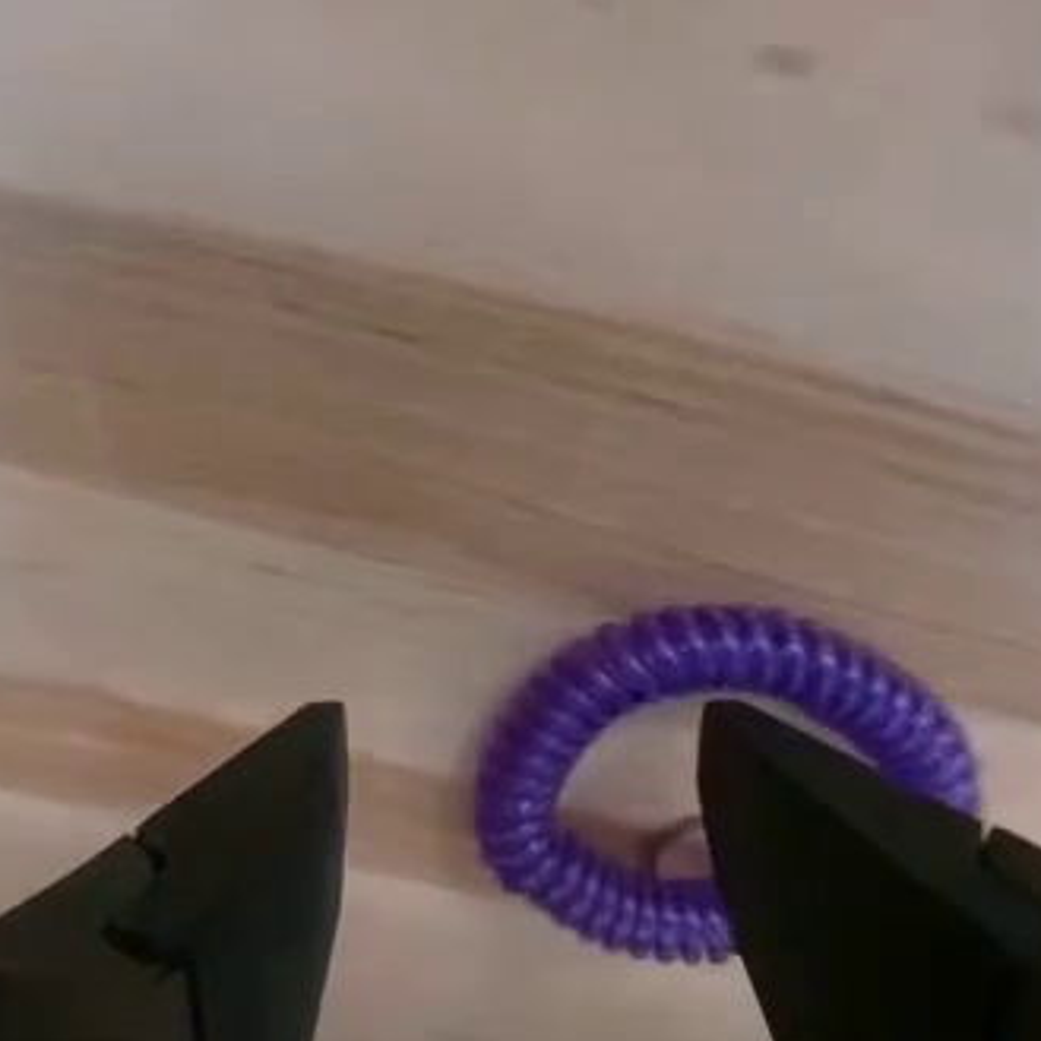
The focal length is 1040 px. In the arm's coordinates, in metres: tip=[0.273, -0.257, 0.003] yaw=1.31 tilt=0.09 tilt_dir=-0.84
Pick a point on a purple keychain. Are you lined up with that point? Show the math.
Purple keychain: pixel (732, 653)
Spot straight below the gripper: (530, 701)
Offset right in the picture ≈ 0.022 m
Offset up in the picture ≈ 0.008 m
Picture right, in the arm's axes = (cos(yaw), sin(yaw)) = (cos(1.31), sin(1.31)) = (0.258, 0.966)
Picture up, in the arm's axes = (-sin(yaw), cos(yaw)) = (-0.966, 0.258)
Move = offset right × picture right + offset up × picture up = 0.022 × (0.258, 0.966) + 0.008 × (-0.966, 0.258) = (-0.002, 0.023) m
Target = tip + move = (0.273, -0.257) + (-0.002, 0.023) = (0.271, -0.234) m
Length of the move = √((-0.002)² + 0.023²) = 0.023 m
Lined up (within 0.02 m)? 0.023 ≥ 0.02, so no
